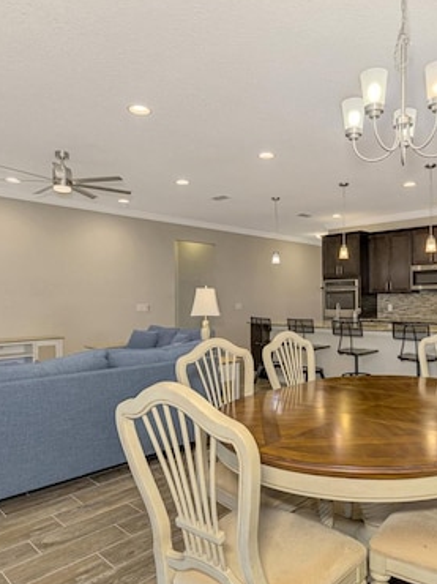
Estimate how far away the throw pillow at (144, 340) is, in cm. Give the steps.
Opposite edges: (128, 339), (158, 339)
Actual span ~ 36.3 cm
Span in the image = 158 - 128 = 30 px
Focal length ~ 440 px
Depth = focal length * actual span / span in the image = 440 * 36.3 / 30 = 532.4 cm
